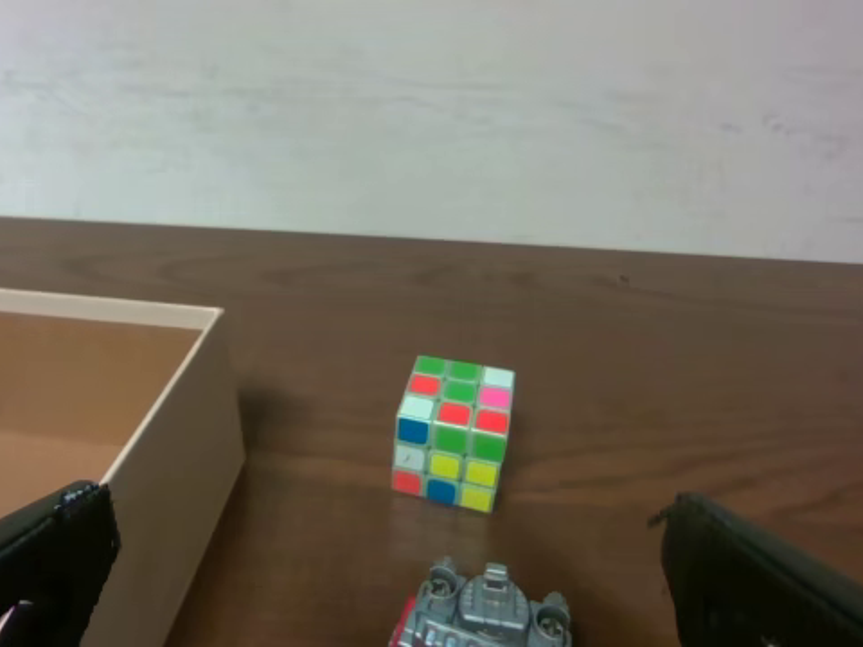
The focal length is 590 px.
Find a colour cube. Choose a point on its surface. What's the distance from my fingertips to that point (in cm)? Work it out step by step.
Where the fingertips would meet: at (380, 535), depth ~ 9.5 cm
Colour cube: at (452, 425), depth ~ 28.3 cm
Ahead = object depth - fingertip depth = 28.3 - 9.5 = 18.8 cm
Right of the fingertips ~ 3.5 cm
Down from the fingertips ~ 1.6 cm
Total distance = sqrt(ahead**2 + right**2 + down**2) = sqrt(18.8**2 + 3.5**2 + 1.6**2) = 19.2 cm
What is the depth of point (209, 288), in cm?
51.7
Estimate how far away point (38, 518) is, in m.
0.082
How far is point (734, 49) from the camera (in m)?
0.512
